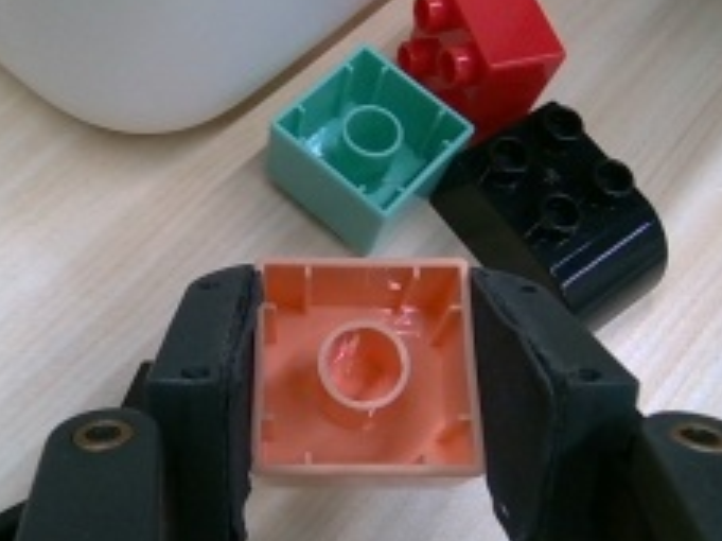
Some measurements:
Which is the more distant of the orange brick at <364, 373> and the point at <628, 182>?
point at <628, 182>
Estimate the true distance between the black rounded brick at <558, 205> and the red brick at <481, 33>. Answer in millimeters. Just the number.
40
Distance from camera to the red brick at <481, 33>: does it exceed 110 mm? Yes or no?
Yes.
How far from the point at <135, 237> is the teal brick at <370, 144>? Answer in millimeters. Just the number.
56
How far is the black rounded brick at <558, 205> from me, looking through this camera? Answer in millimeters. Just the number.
149
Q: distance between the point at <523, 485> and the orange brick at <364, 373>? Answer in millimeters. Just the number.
27
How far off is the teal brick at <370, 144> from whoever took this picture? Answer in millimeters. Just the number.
155
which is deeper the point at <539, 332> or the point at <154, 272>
point at <154, 272>
